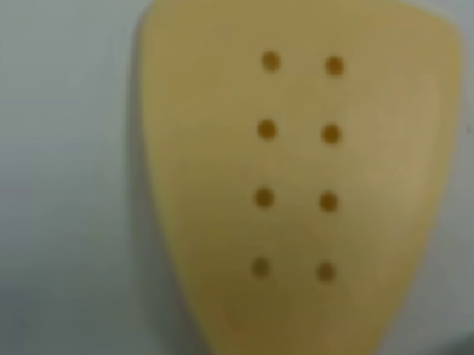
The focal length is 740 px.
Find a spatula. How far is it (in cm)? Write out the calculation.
Position in the image: (300, 102)
Opposite edges: (167, 242), (424, 242)
Apparent size = 424 - 167 = 257 px
Physical size: about 3.7 cm
Distance from the camera = focal length * physical size / apparent size = 740 * 3.7 / 257 = 10.7 cm
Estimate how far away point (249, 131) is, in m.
0.10
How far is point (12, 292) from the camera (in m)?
0.12
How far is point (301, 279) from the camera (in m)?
0.11
